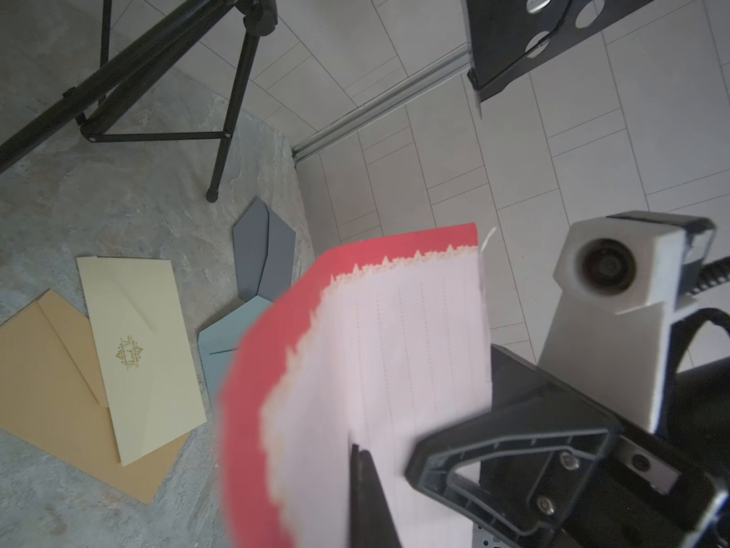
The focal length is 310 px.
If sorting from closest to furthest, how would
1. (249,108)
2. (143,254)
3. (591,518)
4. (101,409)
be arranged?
(591,518)
(101,409)
(143,254)
(249,108)

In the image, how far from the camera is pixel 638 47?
0.593 meters

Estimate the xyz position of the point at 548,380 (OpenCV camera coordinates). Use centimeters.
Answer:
(8.7, 4.8, 14.7)

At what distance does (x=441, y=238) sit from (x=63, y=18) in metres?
0.566

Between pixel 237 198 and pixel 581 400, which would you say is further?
pixel 237 198

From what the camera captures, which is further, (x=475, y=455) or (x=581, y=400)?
(x=581, y=400)

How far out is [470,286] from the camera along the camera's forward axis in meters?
0.114

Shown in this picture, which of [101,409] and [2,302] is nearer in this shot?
[2,302]

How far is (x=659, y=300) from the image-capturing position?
0.128 m

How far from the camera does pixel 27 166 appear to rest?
310 mm

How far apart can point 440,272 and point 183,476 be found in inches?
17.05

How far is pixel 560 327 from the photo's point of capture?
16.7 cm

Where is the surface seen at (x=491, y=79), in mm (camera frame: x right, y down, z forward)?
(115, -166, 293)

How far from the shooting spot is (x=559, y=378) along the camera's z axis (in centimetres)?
16.1

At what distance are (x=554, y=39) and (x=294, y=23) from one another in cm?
40.8

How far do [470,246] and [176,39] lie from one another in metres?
0.298

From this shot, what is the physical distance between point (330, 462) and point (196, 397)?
41.7 cm

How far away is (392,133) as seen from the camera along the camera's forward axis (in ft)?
2.525

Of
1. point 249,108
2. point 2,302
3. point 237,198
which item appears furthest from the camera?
point 249,108

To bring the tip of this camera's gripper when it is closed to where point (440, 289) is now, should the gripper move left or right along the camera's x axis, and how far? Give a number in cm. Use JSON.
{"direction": "right", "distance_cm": 3.0}

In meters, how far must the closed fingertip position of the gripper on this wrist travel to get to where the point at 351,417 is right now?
0.012

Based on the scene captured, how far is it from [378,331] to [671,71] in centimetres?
79.5

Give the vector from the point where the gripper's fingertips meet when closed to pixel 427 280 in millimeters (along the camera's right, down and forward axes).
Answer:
(26, -52, 16)

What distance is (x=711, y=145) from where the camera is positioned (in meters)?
0.560

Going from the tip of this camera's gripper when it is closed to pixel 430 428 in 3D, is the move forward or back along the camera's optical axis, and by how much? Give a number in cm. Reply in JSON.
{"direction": "forward", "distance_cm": 2.2}

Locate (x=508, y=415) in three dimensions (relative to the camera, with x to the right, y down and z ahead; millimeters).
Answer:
(58, 54, 125)

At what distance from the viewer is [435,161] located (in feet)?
2.410
